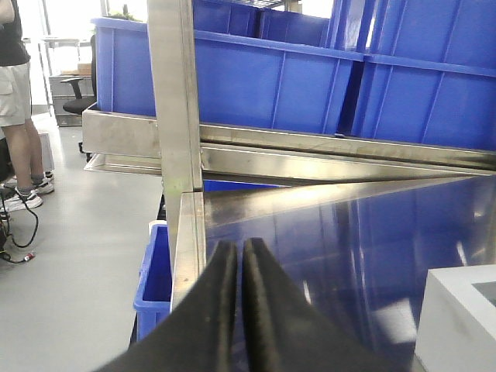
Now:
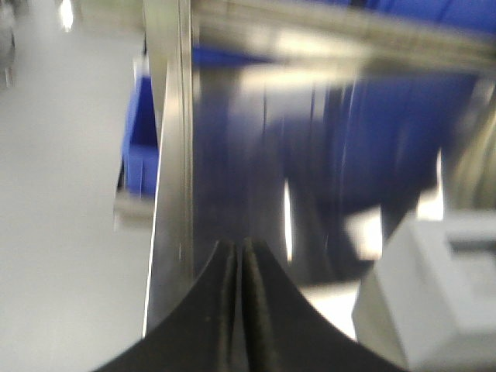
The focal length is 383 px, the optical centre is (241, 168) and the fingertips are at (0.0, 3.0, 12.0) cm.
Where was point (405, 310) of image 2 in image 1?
out of view
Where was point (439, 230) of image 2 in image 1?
[465, 279]
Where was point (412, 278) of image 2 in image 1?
[453, 336]
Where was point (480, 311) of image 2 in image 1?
out of view
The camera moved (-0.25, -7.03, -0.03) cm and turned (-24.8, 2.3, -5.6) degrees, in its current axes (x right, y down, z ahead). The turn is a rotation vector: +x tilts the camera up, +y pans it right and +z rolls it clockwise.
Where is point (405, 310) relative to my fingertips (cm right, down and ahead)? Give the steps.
In image 1: out of view, so can't triangulate
Depth ≈ 29.1 cm
Right of the camera ≈ 12.3 cm
Down from the camera ≈ 10.7 cm
Offset = (right, down, depth) - fingertips = (12.3, 10.7, 29.1) - (0.0, 3.0, 12.0) = (12.3, 7.7, 17.1) cm
Between the fingers? no
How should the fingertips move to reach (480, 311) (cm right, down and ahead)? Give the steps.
In image 1: out of view, so can't triangulate
Depth ≈ 24.1 cm
Right of the camera ≈ 14.9 cm
Down from the camera ≈ 8.9 cm
Offset = (right, down, depth) - fingertips = (14.9, 8.9, 24.1) - (0.0, 3.0, 12.0) = (14.9, 5.9, 12.1) cm
Between the fingers? no
